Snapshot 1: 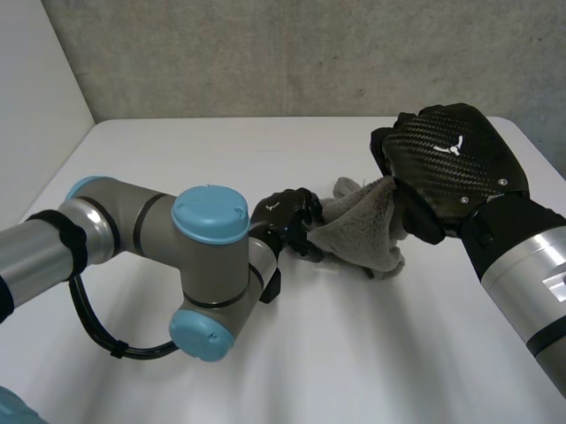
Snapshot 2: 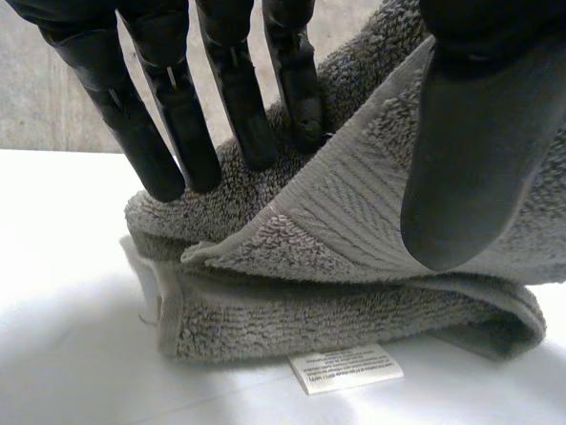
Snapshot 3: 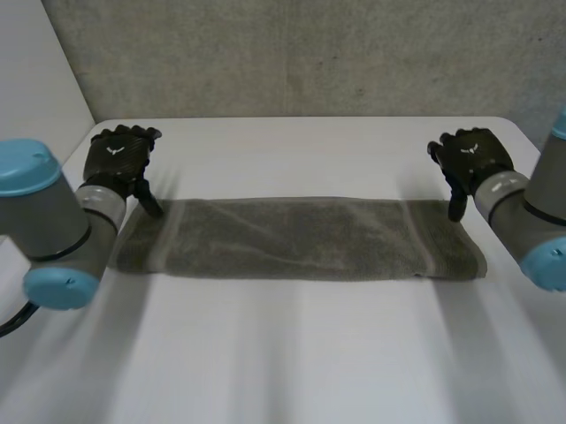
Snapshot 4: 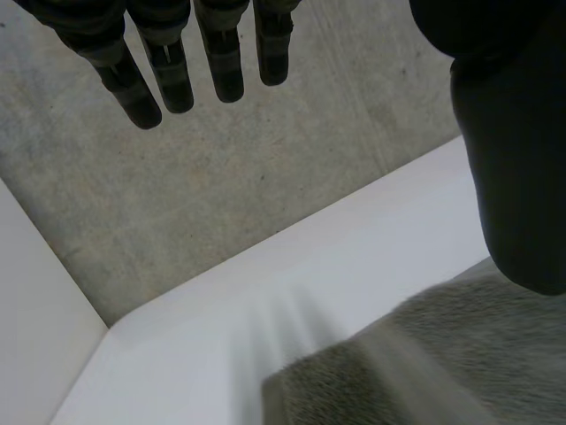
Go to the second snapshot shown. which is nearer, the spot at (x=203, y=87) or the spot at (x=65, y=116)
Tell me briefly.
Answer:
The spot at (x=65, y=116), I think.
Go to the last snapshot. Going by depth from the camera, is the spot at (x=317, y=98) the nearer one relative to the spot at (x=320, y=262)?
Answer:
no
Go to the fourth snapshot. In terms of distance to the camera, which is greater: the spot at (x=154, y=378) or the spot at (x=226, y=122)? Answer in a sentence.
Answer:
The spot at (x=226, y=122) lies farther out.
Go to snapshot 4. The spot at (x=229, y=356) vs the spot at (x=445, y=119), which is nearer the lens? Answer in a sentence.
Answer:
That's the spot at (x=229, y=356).
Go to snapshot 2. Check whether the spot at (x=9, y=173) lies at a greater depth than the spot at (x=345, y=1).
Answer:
no
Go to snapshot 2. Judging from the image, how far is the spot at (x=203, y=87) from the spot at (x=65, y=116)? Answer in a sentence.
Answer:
It's about 21.7 centimetres.
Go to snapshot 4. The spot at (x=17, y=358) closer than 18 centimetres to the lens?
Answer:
no
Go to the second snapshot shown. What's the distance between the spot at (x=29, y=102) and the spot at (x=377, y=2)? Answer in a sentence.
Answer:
That's roughly 65.5 centimetres.
